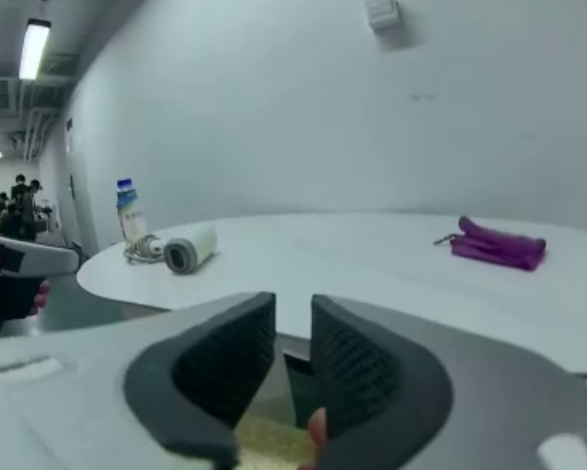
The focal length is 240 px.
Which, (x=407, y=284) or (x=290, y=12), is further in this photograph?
(x=290, y=12)

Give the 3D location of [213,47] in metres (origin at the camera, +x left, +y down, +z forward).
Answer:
(0.367, -0.807, 0.833)

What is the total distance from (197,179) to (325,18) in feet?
2.975

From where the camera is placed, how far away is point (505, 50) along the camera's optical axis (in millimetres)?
376

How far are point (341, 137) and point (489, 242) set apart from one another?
0.501 meters

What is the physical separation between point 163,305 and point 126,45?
2.010 meters

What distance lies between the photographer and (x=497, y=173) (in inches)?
19.98

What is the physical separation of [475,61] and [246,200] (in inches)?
36.05

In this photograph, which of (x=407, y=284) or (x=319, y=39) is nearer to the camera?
(x=407, y=284)

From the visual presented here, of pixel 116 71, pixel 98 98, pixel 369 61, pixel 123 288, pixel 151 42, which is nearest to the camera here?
pixel 123 288

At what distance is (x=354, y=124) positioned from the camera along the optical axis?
0.660m

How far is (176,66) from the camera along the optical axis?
0.989 m

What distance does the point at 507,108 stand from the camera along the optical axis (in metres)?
0.436

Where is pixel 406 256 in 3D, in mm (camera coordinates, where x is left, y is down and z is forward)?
(-202, 45, 425)

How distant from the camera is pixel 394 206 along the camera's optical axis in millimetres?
684

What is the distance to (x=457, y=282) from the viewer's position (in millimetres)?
319

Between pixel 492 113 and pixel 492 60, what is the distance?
0.142 meters

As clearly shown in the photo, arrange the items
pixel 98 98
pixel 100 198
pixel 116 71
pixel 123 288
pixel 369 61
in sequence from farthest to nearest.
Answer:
pixel 100 198 → pixel 98 98 → pixel 116 71 → pixel 369 61 → pixel 123 288

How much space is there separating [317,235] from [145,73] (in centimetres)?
151.0

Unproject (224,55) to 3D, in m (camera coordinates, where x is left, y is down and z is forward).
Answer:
(0.300, -0.737, 0.815)

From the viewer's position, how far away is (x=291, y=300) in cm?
35.3

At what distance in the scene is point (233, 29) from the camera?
0.747m

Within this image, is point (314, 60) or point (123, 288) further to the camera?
point (314, 60)
